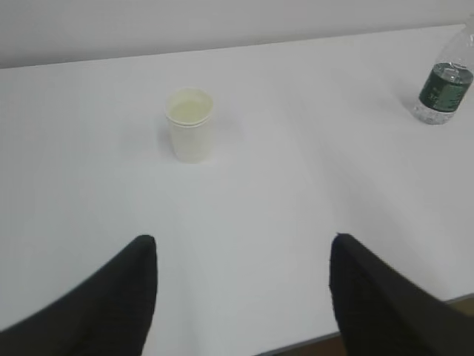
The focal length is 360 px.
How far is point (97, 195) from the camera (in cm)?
47.5
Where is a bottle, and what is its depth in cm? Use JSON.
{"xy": [448, 83], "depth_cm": 53.0}
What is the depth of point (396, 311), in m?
0.077
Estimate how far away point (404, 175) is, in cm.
51.5
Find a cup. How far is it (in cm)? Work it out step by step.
Pixel: (188, 107)
Opposite edges: (189, 87), (189, 162)
Size in the image = 162 - 87 = 75 px
Real size ~ 10.3 cm
Distance from the camera = focal length * real size / size in the image = 360 * 10.3 / 75 = 49.4 cm
